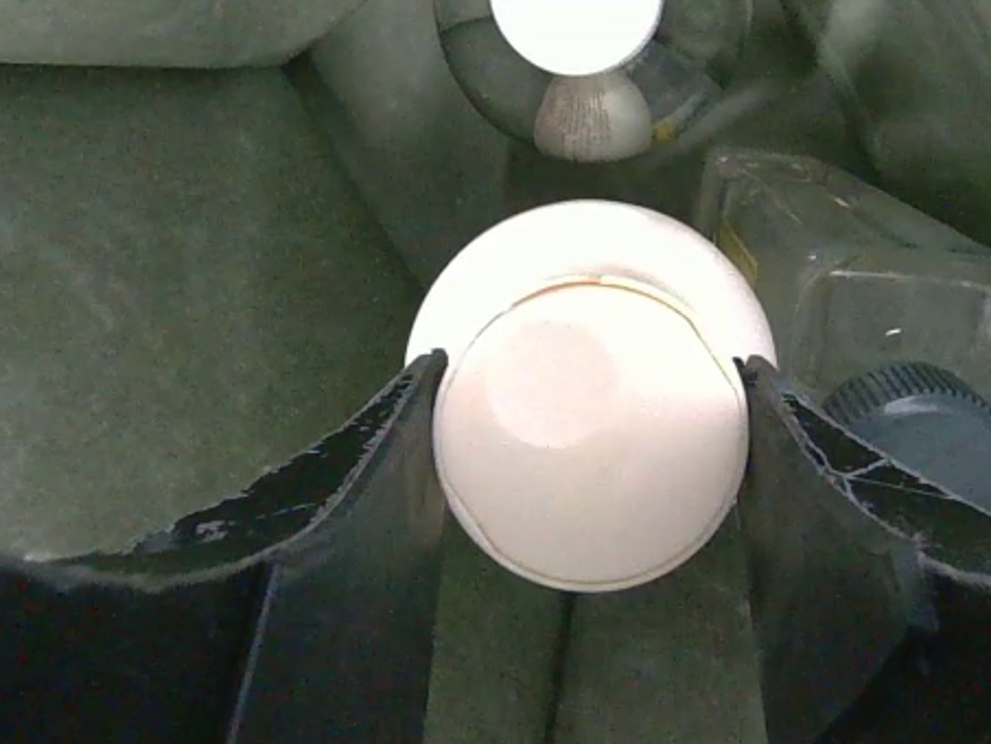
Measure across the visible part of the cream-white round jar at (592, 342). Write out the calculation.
Real size ≈ 6.4 cm
Edges: (530, 579), (629, 205)
Size in pixels = √((629 - 530)² + (579 - 205)²) = 387 px
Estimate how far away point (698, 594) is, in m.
0.27
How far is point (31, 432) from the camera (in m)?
0.15
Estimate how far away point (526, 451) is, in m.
0.12
